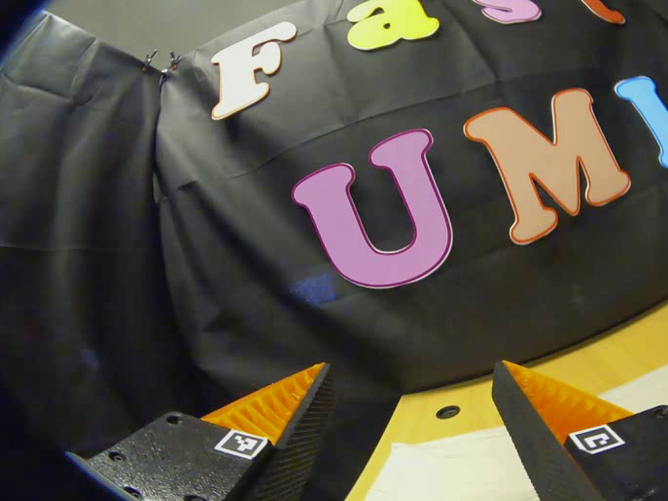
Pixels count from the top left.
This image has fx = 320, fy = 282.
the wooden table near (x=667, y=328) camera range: 328 millimeters
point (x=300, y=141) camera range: 642 millimeters
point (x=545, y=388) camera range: 92 millimeters
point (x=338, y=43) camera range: 610 millimeters
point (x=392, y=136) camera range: 577 millimeters
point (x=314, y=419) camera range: 110 millimeters
